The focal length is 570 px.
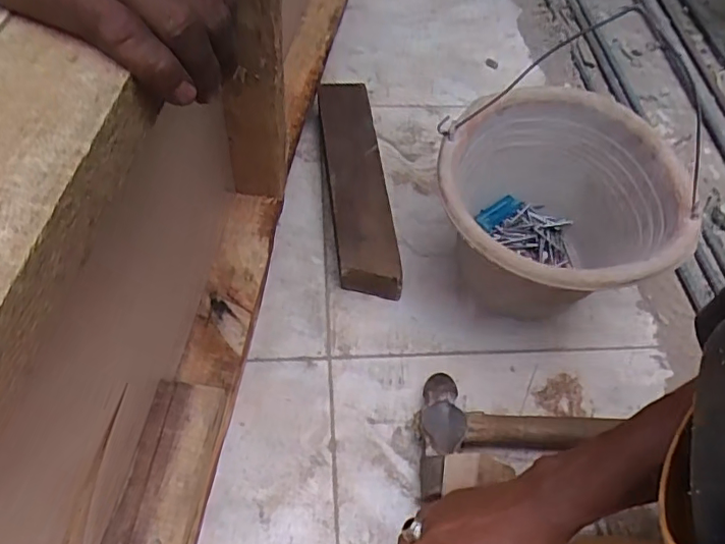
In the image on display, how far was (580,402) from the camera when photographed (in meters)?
0.596

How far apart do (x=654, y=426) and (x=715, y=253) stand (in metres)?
0.403

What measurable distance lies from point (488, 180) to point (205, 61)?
44.9 cm

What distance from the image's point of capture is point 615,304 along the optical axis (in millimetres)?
661

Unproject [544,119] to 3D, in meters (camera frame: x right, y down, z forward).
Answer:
(0.198, -0.166, 0.623)

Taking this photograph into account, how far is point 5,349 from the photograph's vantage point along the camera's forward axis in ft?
0.586

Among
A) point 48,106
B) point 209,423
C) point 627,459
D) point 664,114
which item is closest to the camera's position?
point 48,106

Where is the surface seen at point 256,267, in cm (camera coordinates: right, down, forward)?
(-11.6, -0.5, 62.5)

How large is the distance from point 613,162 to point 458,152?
0.183 metres

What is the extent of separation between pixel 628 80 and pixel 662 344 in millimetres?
446

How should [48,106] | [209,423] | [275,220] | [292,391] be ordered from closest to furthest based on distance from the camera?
1. [48,106]
2. [209,423]
3. [292,391]
4. [275,220]

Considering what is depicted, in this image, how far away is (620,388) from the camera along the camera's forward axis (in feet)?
1.998

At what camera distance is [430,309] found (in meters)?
0.645

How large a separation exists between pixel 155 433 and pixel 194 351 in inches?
3.96

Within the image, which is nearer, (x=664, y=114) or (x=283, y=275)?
(x=283, y=275)

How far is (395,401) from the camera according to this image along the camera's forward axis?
58.5 cm

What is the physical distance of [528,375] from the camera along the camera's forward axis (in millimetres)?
613

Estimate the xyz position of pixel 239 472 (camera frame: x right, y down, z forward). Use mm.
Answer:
(-115, 188, 538)

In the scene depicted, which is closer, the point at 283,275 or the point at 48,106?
the point at 48,106

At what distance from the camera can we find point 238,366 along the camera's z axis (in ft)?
1.829

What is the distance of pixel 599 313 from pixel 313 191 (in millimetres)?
375

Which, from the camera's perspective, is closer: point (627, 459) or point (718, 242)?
point (627, 459)

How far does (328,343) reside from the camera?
0.618 meters
